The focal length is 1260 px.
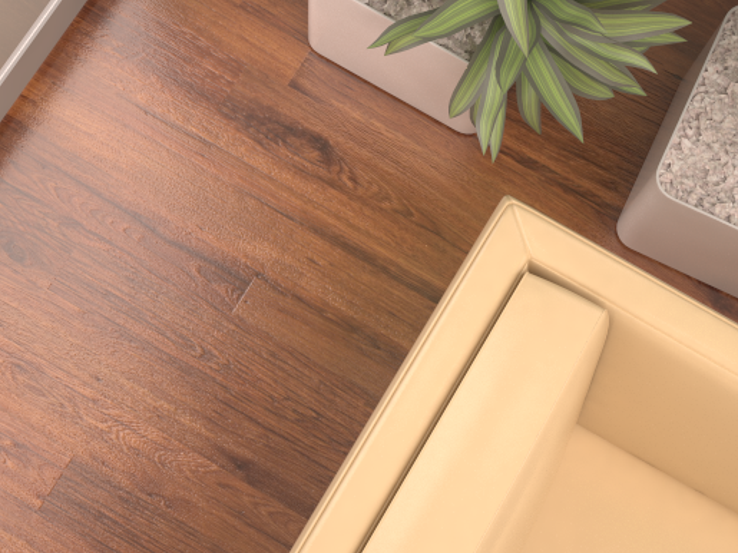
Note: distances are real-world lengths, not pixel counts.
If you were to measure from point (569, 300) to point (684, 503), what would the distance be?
0.55m

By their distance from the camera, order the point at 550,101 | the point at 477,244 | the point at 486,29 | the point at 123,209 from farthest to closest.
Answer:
the point at 123,209 → the point at 486,29 → the point at 550,101 → the point at 477,244

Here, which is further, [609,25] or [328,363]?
[328,363]

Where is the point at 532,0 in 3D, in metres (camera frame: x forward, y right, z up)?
(2.10, 0.27, 0.45)

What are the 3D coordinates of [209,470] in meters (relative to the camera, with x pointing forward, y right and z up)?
(2.43, -0.31, -0.38)

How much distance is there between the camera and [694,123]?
92.9 inches

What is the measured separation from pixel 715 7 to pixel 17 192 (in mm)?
1521

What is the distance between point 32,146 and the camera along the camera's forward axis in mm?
2590

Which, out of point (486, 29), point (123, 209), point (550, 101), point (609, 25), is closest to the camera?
point (609, 25)

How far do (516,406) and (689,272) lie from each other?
1.03 m

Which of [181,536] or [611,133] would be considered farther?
[611,133]

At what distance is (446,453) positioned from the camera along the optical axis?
163cm

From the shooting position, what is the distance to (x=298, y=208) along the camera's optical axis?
258 centimetres

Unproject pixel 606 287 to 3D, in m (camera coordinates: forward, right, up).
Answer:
(1.73, 0.32, -0.02)

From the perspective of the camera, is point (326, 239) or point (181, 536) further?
point (326, 239)

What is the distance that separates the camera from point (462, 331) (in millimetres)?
1702

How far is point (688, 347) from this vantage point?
172 cm

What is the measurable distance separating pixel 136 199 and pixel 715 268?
1159 millimetres

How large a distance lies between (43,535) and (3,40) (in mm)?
947

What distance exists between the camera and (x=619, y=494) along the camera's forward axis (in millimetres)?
2049

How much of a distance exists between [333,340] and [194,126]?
0.53 meters

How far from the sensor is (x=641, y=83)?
2.69 metres

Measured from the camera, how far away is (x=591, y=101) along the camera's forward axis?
2677mm
